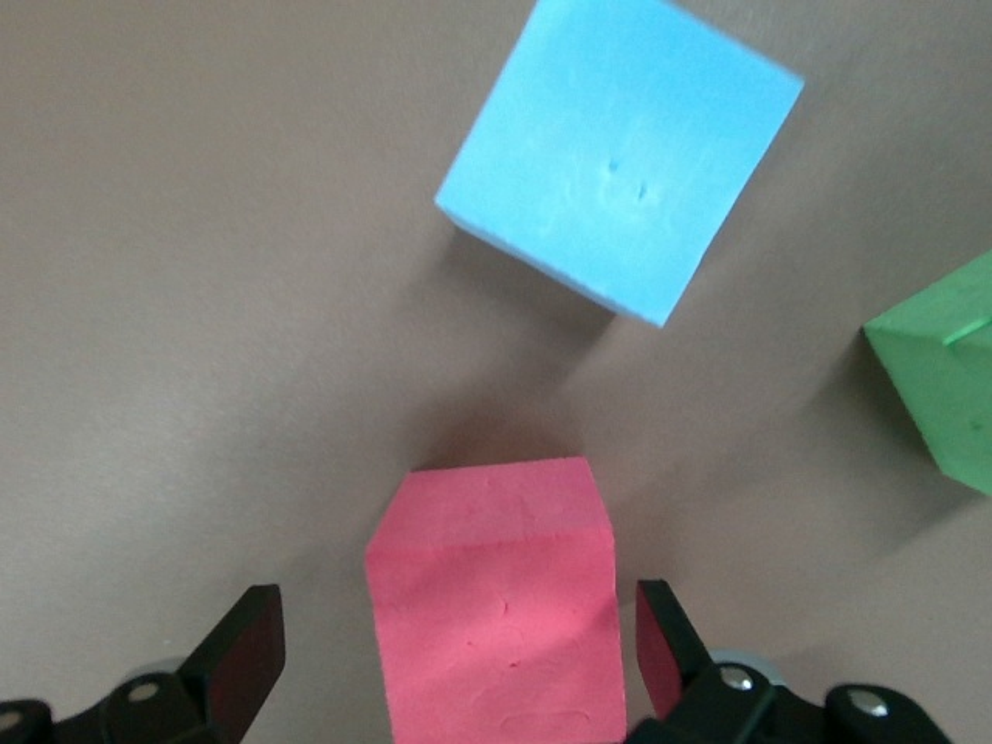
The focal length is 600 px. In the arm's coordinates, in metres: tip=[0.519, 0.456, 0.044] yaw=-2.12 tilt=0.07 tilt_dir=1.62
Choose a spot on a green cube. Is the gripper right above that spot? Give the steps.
Green cube: pixel (932, 341)
Going straight down, the gripper lands at: (460, 592)
Gap right in the picture ≈ 0.128 m
Gap up in the picture ≈ 0.067 m
Picture right, in the arm's axes = (cos(yaw), sin(yaw)) = (cos(-2.12), sin(-2.12)) = (-0.522, -0.853)
Picture up, in the arm's axes = (-sin(yaw), cos(yaw)) = (0.853, -0.522)
Move = gap right · picture right + gap up · picture up = 0.128 · (-0.522, -0.853) + 0.067 · (0.853, -0.522) = (-0.010, -0.144) m
Target = tip + move = (0.519, 0.456) + (-0.010, -0.144) = (0.509, 0.312) m
Length of the move = √((-0.010)² + (-0.144)²) = 0.144 m
Lined up (within 0.02 m)? 0.144 ≥ 0.02, so no
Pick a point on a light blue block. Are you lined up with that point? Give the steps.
Light blue block: pixel (628, 120)
Going straight down, the gripper lands at: (460, 592)
Gap right in the picture ≈ 0.041 m
Gap up in the picture ≈ 0.119 m
Picture right, in the arm's axes = (cos(yaw), sin(yaw)) = (cos(-2.12), sin(-2.12)) = (-0.522, -0.853)
Picture up, in the arm's axes = (-sin(yaw), cos(yaw)) = (0.853, -0.522)
Move = gap right · picture right + gap up · picture up = 0.041 · (-0.522, -0.853) + 0.119 · (0.853, -0.522) = (0.080, -0.097) m
Target = tip + move = (0.519, 0.456) + (0.080, -0.097) = (0.599, 0.359) m
Length of the move = √(0.080² + (-0.097)²) = 0.126 m
Lined up (within 0.02 m)? 0.126 ≥ 0.02, so no
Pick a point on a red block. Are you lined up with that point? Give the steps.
Red block: pixel (490, 564)
Going straight down, the gripper lands at: (460, 592)
Gap right in the picture ≈ 0.010 m
Gap up in the picture ≈ 0.017 m
Picture right, in the arm's axes = (cos(yaw), sin(yaw)) = (cos(-2.12), sin(-2.12)) = (-0.522, -0.853)
Picture up, in the arm's axes = (-sin(yaw), cos(yaw)) = (0.853, -0.522)
Move = gap right · picture right + gap up · picture up = 0.010 · (-0.522, -0.853) + 0.017 · (0.853, -0.522) = (0.009, -0.017) m
Target = tip + move = (0.519, 0.456) + (0.009, -0.017) = (0.528, 0.439) m
Length of the move = √(0.009² + (-0.017)²) = 0.019 m
Lined up (within 0.02 m)? 0.019 < 0.02, so yes
